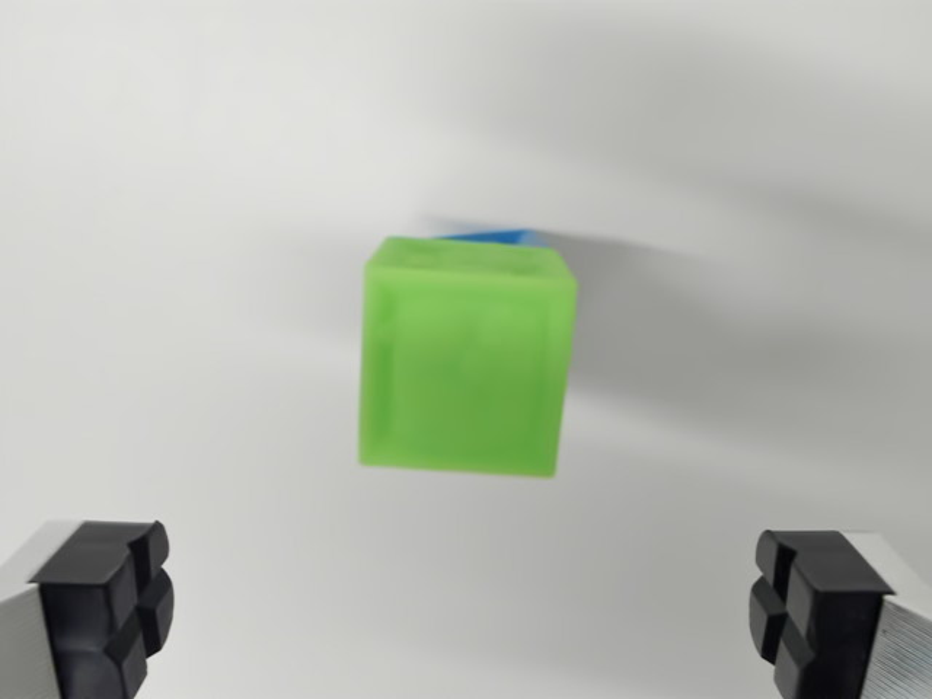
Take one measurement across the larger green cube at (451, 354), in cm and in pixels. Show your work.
Real span: about 5.4 cm
Edge pixels: (363, 348), (569, 363)
Apparent span = sqrt((569 - 363)^2 + (363 - 348)^2) = 207 px
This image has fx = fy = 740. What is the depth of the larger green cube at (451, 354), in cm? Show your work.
Depth = focal length * real span / apparent span = 740 * 5.4 / 207 = 19.3 cm
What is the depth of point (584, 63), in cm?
26.6
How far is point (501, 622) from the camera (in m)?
0.337
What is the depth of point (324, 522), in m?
0.323
